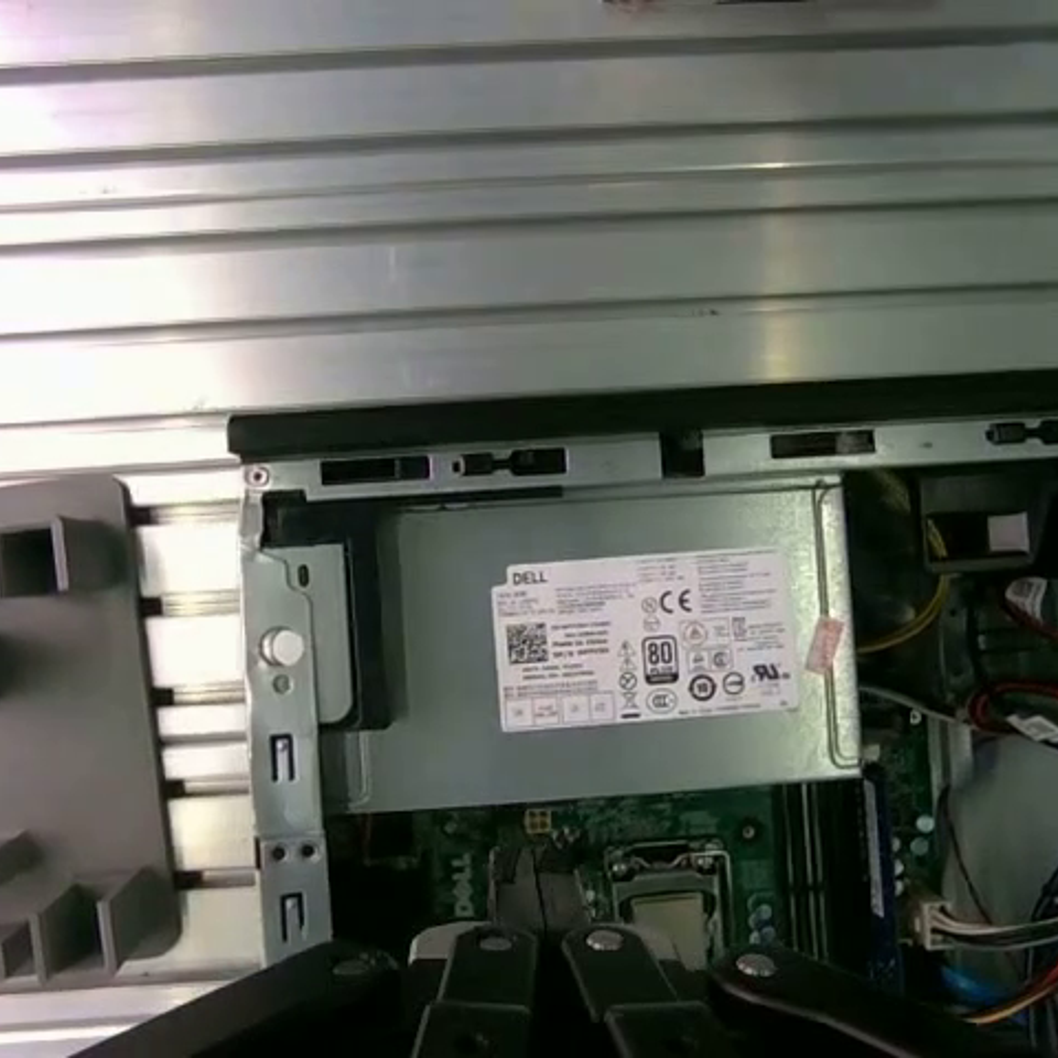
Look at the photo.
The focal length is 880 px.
How much is the width of the power supply?
0.079 meters
What does the power supply measure lengthwise?
0.118 meters
Depth reading at the holder block?
0.370 meters
